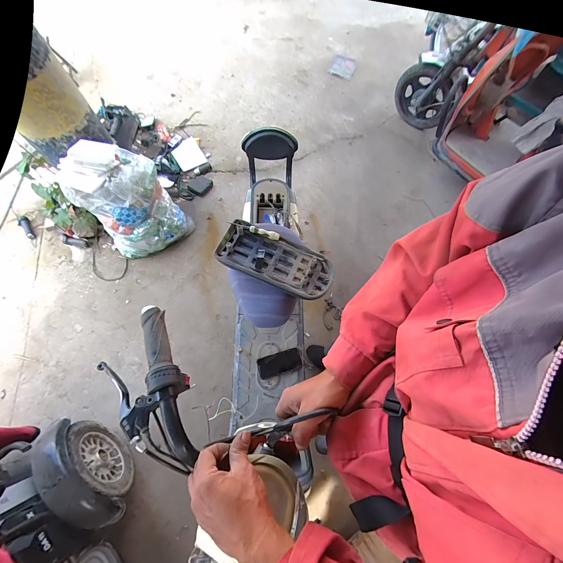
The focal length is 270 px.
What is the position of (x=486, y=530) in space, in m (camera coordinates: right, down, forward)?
(0.140, 0.170, 0.185)

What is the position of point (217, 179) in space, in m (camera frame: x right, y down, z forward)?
(-0.338, -0.538, 1.429)

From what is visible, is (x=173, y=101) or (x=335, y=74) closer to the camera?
(x=335, y=74)

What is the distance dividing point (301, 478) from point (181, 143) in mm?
1533

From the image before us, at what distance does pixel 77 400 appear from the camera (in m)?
1.147

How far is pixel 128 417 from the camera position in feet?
1.190

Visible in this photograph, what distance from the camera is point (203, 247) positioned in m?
1.403

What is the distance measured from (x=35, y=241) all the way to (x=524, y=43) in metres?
2.165

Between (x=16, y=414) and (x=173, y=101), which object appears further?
(x=173, y=101)

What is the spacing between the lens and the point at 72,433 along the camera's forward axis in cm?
92.1

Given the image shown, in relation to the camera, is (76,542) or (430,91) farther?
(430,91)

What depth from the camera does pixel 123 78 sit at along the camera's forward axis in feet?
4.787

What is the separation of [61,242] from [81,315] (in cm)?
38.2

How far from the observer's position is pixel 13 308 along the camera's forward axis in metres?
1.228

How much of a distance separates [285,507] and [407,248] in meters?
0.395

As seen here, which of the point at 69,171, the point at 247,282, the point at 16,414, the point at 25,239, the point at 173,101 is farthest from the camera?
the point at 173,101

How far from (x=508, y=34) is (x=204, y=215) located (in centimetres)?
140.1

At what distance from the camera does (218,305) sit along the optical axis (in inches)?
52.62

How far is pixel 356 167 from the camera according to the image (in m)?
1.377

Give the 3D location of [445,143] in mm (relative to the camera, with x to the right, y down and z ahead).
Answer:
(755, -636, 1250)

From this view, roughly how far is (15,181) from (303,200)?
1432mm

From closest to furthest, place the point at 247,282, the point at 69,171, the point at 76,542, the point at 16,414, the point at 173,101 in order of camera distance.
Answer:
the point at 247,282 → the point at 76,542 → the point at 69,171 → the point at 16,414 → the point at 173,101

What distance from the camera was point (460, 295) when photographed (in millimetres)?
276
